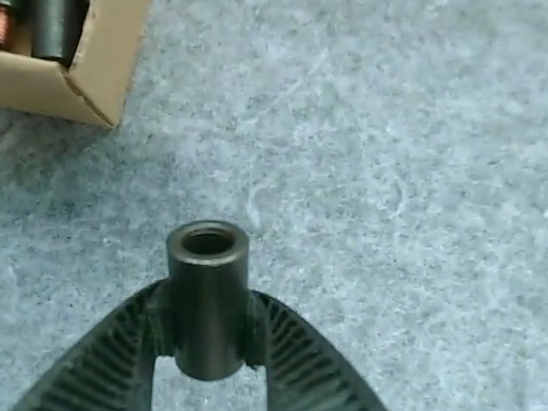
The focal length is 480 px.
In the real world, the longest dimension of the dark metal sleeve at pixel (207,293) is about 39 millimetres.
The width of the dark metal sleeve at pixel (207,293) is 19 millimetres.
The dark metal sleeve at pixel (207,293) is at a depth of 107 millimetres.
